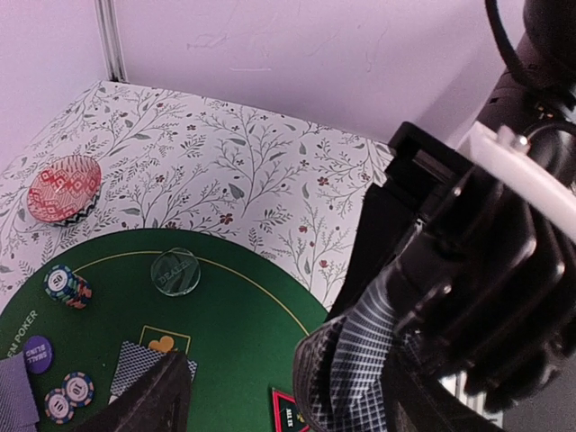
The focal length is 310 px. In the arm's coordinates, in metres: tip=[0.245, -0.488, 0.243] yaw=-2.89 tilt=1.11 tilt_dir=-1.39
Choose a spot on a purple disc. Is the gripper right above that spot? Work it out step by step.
Purple disc: pixel (37, 348)
Going straight down, the gripper lands at: (285, 368)
Offset right in the picture ≈ -0.262 m
Offset up in the picture ≈ 0.014 m
Picture right, in the arm's axes = (cos(yaw), sin(yaw)) = (cos(-2.89), sin(-2.89)) = (-0.969, -0.249)
Picture up, in the arm's axes = (-sin(yaw), cos(yaw)) = (0.249, -0.969)
Move = offset right × picture right + offset up × picture up = -0.262 × (-0.969, -0.249) + 0.014 × (0.249, -0.969) = (0.257, 0.052) m
New position = tip + move = (0.245, -0.488) + (0.257, 0.052) = (0.502, -0.436) m
Distance to move = √(0.257² + 0.052²) = 0.262 m
Lined up (within 0.02 m)? 0.262 ≥ 0.02, so no
